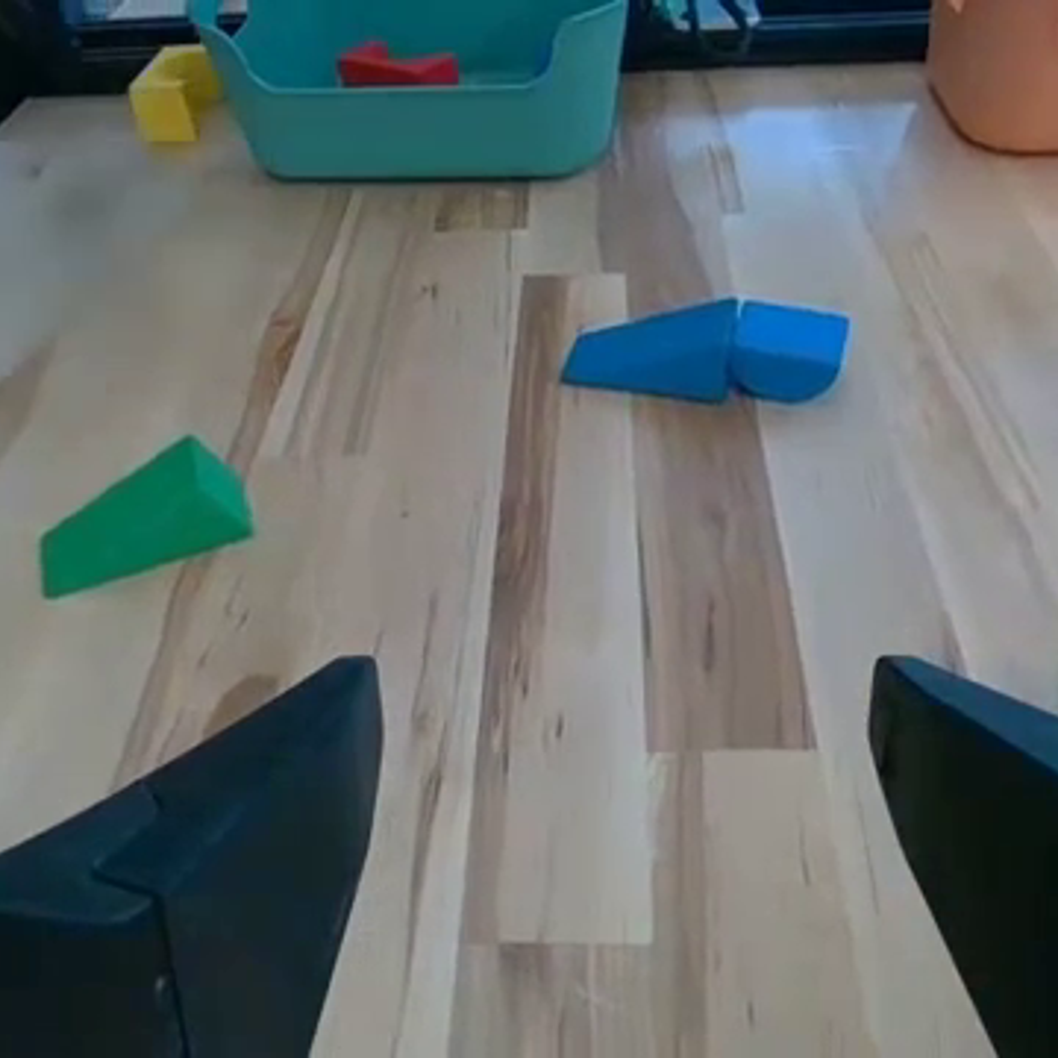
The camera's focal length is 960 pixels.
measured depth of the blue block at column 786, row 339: 13.0 inches
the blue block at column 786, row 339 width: 1.4 inches
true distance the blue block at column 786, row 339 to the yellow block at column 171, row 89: 14.5 inches
